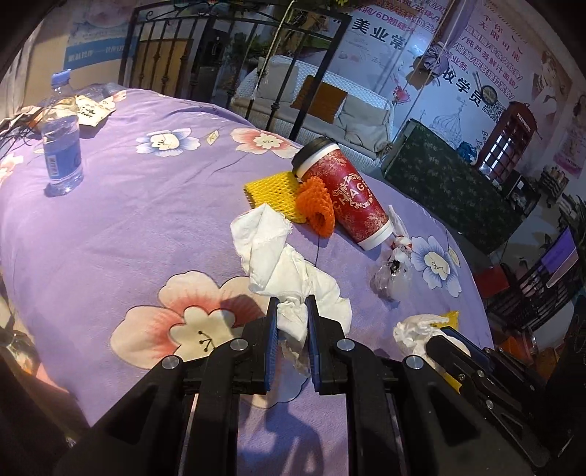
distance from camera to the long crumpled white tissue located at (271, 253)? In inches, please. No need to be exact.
~5 inches
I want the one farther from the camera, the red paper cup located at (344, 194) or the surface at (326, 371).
the red paper cup located at (344, 194)
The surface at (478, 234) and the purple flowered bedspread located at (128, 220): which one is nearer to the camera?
the purple flowered bedspread located at (128, 220)
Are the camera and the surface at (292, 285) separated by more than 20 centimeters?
no
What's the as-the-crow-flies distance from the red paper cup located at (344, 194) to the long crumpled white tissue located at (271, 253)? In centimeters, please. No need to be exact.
~21 centimeters
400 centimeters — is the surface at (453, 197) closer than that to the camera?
yes
